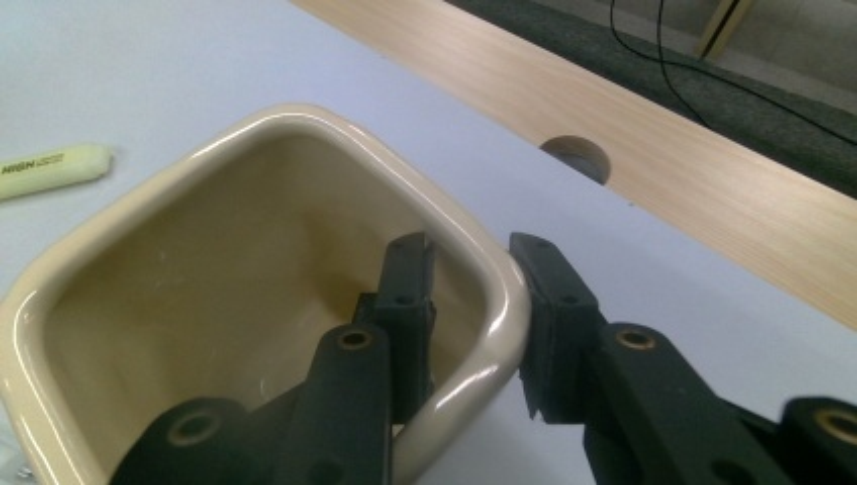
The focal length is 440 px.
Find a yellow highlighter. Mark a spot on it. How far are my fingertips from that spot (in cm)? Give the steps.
Where the fingertips would meet: pixel (462, 267), depth ≈ 11.2 cm
Yellow highlighter: pixel (75, 164), depth ≈ 26.7 cm
Ahead = object depth − fingertip depth = 26.7 − 11.2 = 15.5 cm
Right of the fingertips ≈ -22.4 cm
Down from the fingertips ≈ -5.4 cm
Distance = √(ahead² + right² + down²) = √(15.5² + (-22.4)² + (-5.4)²) = 27.8 cm
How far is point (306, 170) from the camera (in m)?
0.096
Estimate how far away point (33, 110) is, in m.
0.311
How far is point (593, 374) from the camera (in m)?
0.069
